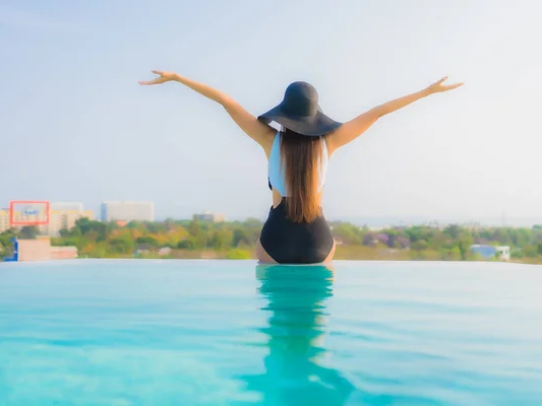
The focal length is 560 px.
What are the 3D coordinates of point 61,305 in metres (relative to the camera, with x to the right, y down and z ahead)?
(-1.23, 0.60, 3.32)

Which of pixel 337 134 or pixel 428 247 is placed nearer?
pixel 337 134

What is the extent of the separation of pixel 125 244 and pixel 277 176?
9.51 metres

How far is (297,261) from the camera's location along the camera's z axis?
15.0 ft

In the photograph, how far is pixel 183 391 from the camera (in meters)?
1.67

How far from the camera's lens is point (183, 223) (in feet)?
45.2

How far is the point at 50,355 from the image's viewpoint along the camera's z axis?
2.06 metres

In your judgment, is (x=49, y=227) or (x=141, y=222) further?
(x=141, y=222)

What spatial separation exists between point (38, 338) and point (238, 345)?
87cm

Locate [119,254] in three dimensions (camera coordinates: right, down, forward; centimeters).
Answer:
(-312, 106, 1156)

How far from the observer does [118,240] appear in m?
13.3

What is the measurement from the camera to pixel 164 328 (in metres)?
2.58

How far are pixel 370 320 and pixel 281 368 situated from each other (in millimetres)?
1055

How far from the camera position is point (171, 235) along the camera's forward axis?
519 inches

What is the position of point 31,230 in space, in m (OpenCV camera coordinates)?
(-5.43, 0.63, 12.76)

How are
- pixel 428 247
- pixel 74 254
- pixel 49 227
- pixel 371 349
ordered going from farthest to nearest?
pixel 428 247, pixel 49 227, pixel 74 254, pixel 371 349

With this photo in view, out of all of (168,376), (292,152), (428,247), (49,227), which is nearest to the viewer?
(168,376)

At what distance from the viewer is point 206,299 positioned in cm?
352

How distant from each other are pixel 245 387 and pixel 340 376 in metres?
0.31

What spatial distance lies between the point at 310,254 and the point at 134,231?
9.88m

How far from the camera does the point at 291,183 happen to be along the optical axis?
4.41m

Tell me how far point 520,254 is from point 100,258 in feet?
36.3

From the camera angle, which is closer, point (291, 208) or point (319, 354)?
point (319, 354)
